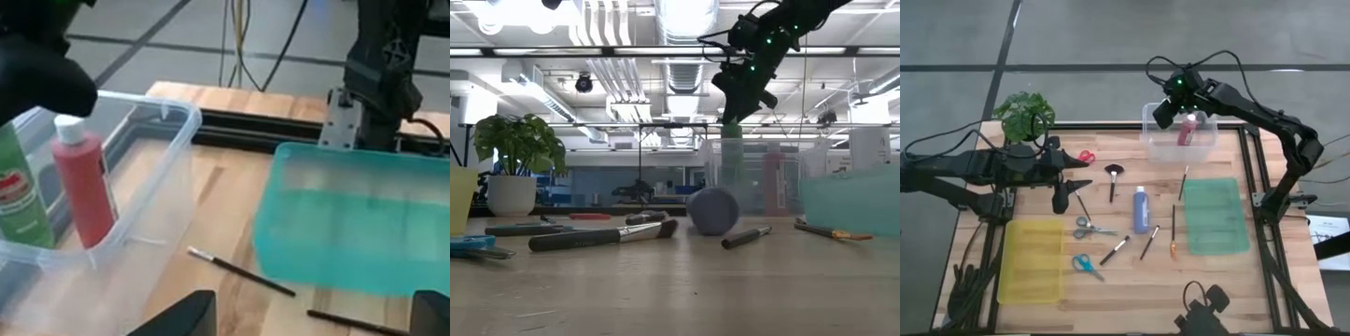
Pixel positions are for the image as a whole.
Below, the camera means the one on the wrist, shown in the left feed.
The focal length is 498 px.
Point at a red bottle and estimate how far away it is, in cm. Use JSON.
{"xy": [81, 183], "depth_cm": 49.5}
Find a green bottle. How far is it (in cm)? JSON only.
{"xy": [5, 178], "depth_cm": 41.0}
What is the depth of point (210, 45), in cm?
310.5
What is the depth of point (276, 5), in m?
3.446
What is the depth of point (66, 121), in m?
0.476
